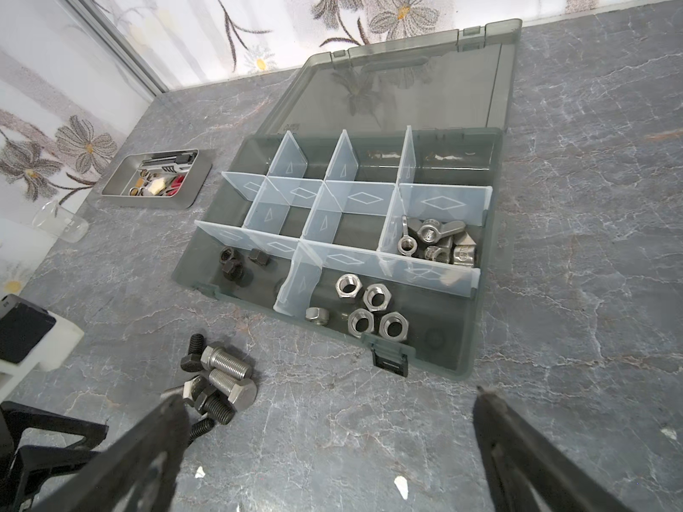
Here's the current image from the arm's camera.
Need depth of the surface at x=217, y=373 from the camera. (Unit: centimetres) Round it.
28 cm

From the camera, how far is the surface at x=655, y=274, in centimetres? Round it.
22 cm

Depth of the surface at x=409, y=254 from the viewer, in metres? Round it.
0.26 m

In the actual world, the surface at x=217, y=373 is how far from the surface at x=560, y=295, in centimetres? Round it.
30 cm

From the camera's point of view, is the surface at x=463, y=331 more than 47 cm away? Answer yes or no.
No

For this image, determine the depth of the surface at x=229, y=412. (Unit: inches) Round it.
10 in

